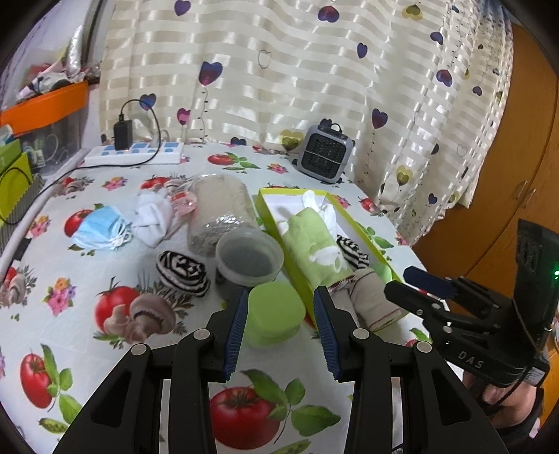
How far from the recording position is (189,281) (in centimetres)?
20.5

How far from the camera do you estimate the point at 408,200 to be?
0.897 m

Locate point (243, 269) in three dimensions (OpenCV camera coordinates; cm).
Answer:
(-3.3, 3.0, 19.9)

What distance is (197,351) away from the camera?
0.066 meters

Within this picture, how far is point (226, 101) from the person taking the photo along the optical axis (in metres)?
0.458

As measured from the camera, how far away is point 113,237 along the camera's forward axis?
21.5 cm

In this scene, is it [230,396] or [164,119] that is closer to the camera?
[230,396]

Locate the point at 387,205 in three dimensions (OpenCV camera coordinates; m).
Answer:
(0.449, -0.133, 0.801)

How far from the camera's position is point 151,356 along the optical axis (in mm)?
64

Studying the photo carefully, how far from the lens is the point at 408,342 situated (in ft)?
0.797

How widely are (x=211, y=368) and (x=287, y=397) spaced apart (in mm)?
155

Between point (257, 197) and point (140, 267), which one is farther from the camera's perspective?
point (257, 197)

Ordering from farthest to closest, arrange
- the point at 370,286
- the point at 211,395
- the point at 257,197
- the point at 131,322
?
the point at 257,197
the point at 370,286
the point at 131,322
the point at 211,395

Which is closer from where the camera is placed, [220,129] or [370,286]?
[370,286]

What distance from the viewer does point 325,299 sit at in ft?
0.342

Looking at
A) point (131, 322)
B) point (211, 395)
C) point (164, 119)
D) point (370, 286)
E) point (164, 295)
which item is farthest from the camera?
point (164, 119)

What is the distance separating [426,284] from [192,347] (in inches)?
8.07

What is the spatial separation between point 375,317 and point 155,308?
0.806 ft

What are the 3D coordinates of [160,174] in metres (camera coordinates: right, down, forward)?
(-0.244, -0.130, 0.381)

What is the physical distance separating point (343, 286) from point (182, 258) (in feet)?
0.626

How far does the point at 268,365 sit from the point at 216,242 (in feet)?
0.494

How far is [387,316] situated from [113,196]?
0.460 metres

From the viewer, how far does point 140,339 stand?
0.167m
